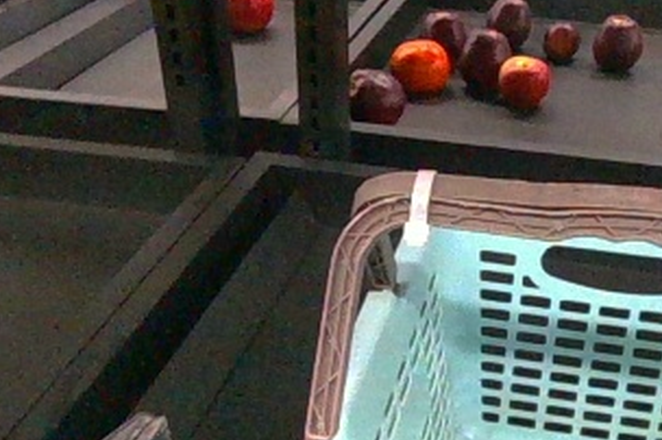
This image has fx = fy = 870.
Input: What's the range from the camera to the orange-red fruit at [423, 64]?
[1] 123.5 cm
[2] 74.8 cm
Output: 1
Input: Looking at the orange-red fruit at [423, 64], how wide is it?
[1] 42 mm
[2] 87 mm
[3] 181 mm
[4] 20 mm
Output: 2
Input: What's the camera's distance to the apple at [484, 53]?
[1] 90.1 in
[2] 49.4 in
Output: 2
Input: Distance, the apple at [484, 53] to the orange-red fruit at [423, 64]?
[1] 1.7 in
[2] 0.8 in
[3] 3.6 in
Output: 3
